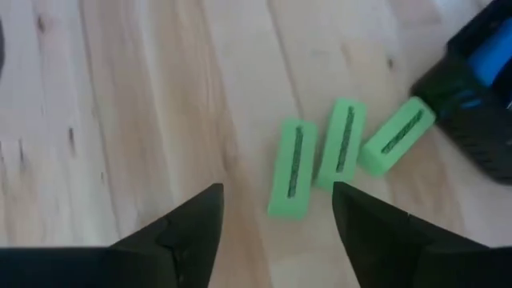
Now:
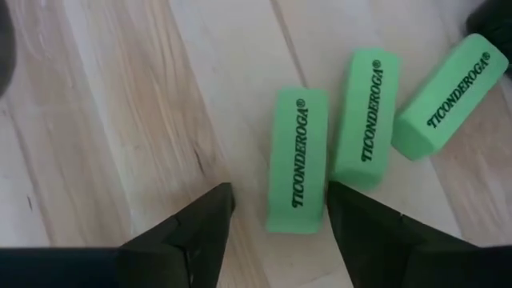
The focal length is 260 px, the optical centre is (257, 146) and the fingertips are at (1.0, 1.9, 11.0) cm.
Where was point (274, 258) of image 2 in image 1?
[271, 239]
